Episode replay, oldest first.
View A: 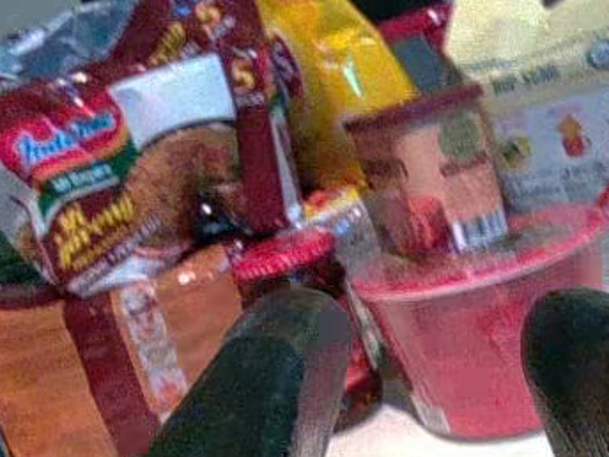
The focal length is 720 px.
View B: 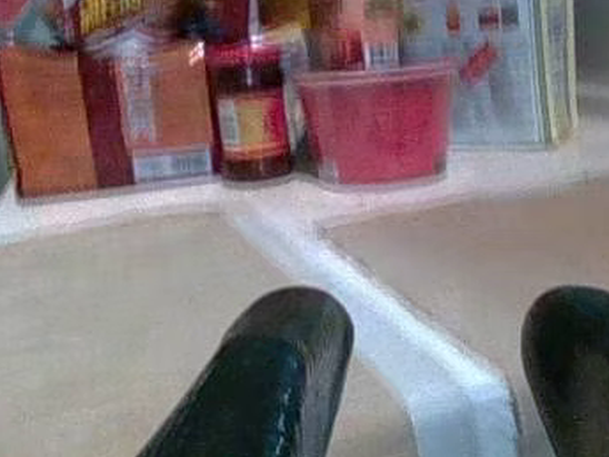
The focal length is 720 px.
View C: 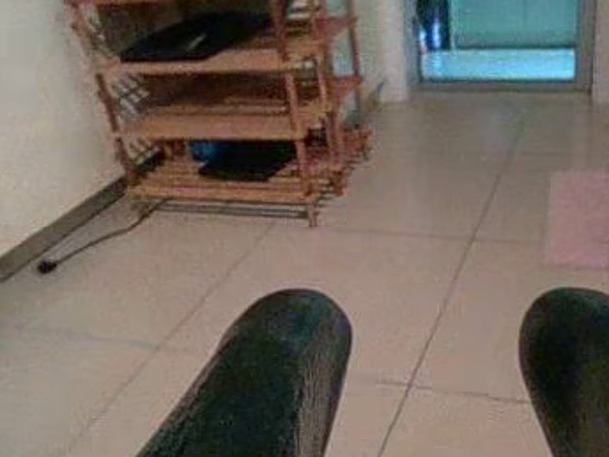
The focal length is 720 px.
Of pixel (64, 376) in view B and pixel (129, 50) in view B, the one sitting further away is pixel (129, 50) in view B.
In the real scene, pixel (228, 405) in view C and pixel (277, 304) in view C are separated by 2.6cm, point to point.
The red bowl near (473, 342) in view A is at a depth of 31.4cm.
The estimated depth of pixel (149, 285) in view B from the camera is 37.1cm.
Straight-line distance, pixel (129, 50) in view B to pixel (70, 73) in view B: 5.0cm.
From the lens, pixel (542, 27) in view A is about 41.9cm away.
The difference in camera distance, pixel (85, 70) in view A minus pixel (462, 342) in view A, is 11.5cm.
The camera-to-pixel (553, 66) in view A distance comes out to 39.1cm.
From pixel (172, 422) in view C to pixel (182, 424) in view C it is 0.2cm.
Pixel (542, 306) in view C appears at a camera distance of 9.7cm.
